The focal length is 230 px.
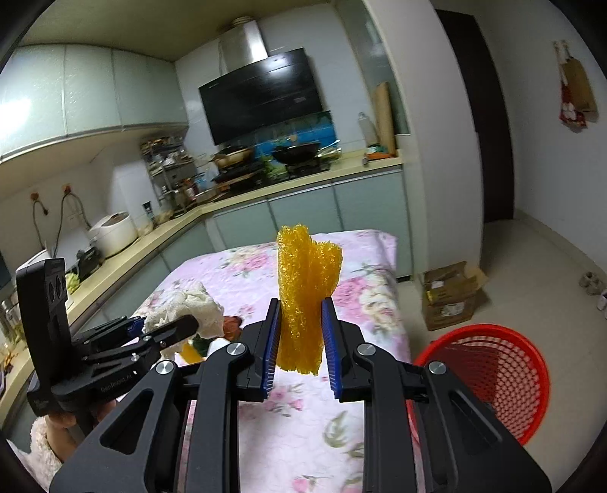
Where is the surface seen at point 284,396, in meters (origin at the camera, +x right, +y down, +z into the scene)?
(-0.020, 0.179, 0.243)

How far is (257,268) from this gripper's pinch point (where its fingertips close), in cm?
46.4

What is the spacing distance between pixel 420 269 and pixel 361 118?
1.076 meters

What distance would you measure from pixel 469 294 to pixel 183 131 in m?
2.246

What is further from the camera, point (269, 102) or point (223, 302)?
point (269, 102)

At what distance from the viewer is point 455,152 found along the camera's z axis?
2.500 feet

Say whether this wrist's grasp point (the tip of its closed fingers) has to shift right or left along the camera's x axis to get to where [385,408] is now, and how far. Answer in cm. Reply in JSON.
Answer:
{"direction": "right", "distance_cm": 2.2}

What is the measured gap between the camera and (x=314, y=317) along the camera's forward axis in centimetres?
11.1

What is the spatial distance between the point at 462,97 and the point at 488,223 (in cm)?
151.6

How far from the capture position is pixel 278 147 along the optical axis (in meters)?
1.129

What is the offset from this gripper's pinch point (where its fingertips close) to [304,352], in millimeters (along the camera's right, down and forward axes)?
(0, 14, -22)

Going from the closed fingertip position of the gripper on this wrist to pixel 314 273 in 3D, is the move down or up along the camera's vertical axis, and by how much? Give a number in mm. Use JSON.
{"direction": "up", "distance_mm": 24}

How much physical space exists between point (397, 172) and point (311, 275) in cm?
116.8

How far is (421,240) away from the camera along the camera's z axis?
1066mm

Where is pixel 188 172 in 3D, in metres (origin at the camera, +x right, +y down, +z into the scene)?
(-0.905, -0.617, 1.649)

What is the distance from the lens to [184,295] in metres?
0.185

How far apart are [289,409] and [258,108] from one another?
1.696 meters

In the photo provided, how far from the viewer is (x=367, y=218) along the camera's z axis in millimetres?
1231

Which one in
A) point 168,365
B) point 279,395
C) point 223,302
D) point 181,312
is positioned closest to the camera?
point 168,365

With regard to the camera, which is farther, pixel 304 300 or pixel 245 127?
pixel 245 127

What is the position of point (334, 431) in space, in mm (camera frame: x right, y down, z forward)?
(35, 189, 185)

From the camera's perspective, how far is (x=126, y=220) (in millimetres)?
1031

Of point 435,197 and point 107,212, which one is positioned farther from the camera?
point 107,212

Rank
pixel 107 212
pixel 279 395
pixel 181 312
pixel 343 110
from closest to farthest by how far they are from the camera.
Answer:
pixel 181 312 → pixel 279 395 → pixel 107 212 → pixel 343 110

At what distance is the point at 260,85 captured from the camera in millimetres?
1326

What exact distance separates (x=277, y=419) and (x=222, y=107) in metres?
1.809

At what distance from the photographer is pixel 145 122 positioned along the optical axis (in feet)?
3.622
